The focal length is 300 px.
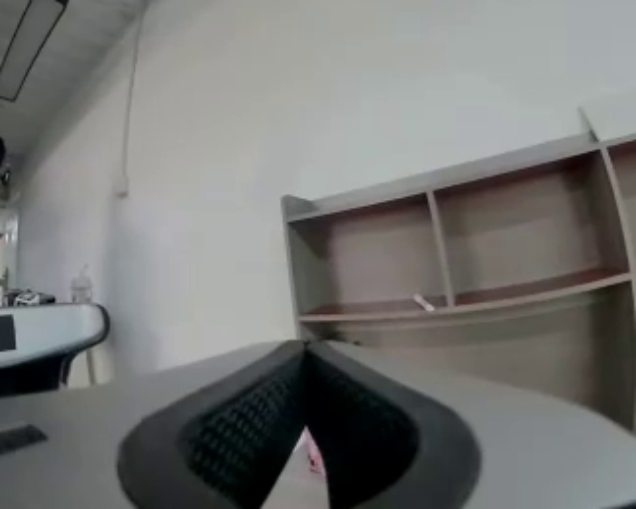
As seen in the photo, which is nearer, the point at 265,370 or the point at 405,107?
the point at 265,370

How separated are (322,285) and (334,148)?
1.127ft

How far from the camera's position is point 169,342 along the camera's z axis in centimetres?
103.3

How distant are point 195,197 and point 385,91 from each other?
0.705 m

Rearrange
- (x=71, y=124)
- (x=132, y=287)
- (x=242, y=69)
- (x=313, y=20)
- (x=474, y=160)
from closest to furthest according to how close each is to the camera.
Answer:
(x=474, y=160)
(x=313, y=20)
(x=242, y=69)
(x=132, y=287)
(x=71, y=124)

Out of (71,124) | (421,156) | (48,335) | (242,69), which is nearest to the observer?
(48,335)

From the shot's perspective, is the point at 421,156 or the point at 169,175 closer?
the point at 421,156

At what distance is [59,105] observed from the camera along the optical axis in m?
1.978

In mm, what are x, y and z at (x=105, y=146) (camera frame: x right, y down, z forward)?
(-1193, -557, 1351)

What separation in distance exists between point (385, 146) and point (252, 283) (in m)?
0.520

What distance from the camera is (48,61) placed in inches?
57.84

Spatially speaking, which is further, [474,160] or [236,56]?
[236,56]

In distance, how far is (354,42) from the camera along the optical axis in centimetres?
67.3

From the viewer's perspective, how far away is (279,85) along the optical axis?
2.585ft

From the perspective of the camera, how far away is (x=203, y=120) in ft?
3.109

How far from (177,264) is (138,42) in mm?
1370

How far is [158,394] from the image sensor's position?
0.068 metres

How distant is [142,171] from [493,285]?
1.325 metres

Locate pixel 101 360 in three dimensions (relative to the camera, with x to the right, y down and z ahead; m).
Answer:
(-1.106, 0.594, 1.335)

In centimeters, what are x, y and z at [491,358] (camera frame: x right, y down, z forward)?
(35.1, 22.2, 56.3)

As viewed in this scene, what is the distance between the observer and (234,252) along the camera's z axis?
87.5cm

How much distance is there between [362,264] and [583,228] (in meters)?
0.472

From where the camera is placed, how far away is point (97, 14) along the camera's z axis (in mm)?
1241
